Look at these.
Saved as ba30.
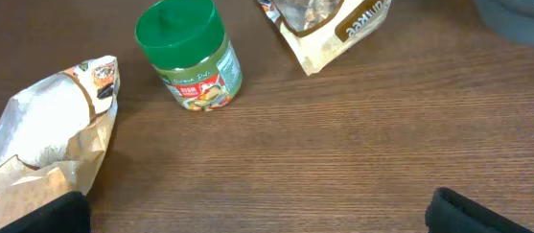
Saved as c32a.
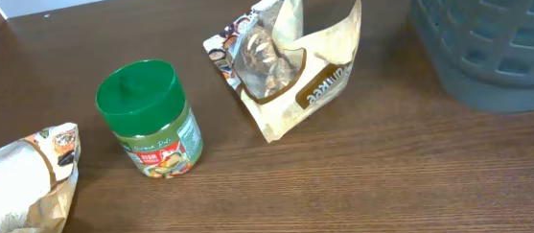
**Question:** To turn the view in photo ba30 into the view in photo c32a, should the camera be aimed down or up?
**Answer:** up

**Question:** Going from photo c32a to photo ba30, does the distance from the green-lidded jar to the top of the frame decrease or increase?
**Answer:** decrease

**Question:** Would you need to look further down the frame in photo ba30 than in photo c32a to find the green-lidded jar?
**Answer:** no

